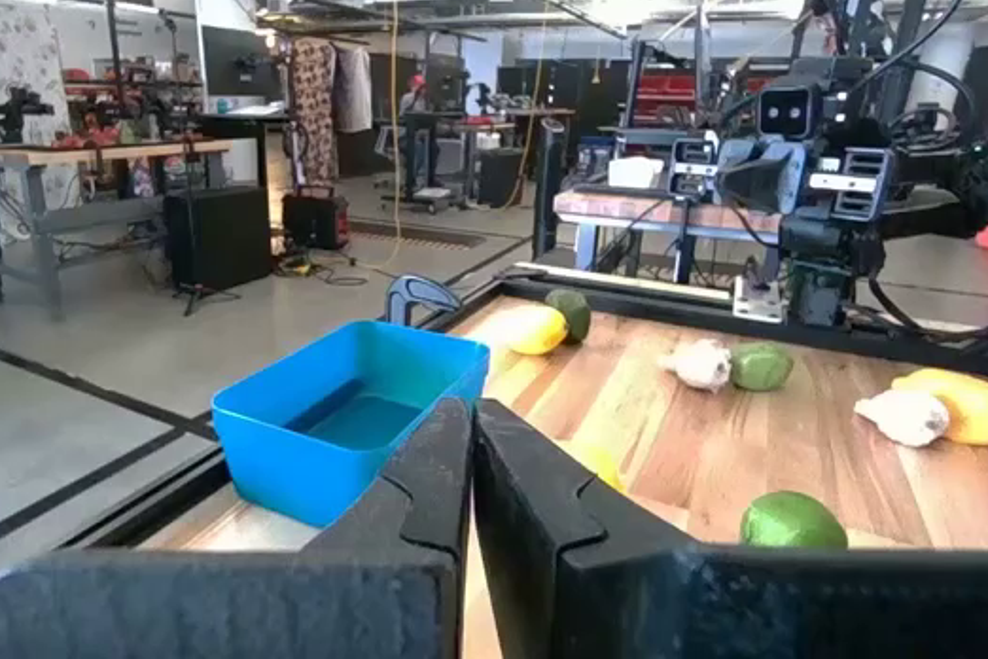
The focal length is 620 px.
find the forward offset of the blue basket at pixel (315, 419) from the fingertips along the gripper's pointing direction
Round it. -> 0.33 m.
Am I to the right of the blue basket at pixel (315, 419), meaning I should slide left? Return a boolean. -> true
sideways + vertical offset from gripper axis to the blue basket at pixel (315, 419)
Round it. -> Left by 0.09 m, down by 0.18 m.
